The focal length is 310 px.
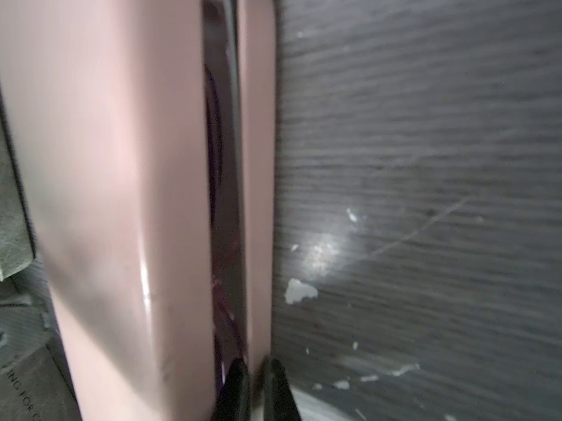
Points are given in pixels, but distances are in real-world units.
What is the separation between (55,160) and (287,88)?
2.23 inches

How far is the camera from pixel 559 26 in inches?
1.87

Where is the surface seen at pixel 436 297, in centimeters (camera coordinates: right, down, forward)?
(3.4, 1.8, 7.0)

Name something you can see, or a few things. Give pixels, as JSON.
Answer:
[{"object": "thin dark slit", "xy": [219, 159]}]

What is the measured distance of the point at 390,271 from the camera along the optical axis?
2.89 inches

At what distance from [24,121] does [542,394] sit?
130 millimetres

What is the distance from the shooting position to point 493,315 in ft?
0.215

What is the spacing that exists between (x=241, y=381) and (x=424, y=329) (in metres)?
0.048

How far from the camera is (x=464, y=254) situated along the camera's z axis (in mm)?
65

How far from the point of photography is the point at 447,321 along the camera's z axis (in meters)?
0.071

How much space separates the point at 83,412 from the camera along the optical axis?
0.396 ft

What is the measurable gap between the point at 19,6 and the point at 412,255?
9.7 centimetres

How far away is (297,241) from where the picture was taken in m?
0.084

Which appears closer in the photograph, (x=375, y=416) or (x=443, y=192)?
(x=443, y=192)

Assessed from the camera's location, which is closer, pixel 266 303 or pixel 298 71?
pixel 298 71

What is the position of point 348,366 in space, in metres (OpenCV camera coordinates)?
(0.018, 0.040, 0.088)

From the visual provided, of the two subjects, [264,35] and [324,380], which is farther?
[324,380]

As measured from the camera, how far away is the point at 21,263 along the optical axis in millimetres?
165
